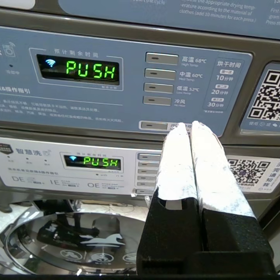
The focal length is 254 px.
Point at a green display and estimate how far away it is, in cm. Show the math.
Pixel: (91, 70)
Endpoints: (38, 66), (119, 74)
Size in pixels = sqrt((119 - 38)^2 + (74 - 66)^2) = 81 px
True size: about 6.8 cm
Distance = focal length * true size / size in pixels = 254 * 6.8 / 81 = 21.3 cm
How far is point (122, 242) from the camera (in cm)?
55.5
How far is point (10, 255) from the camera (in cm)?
57.0
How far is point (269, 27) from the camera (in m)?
0.197
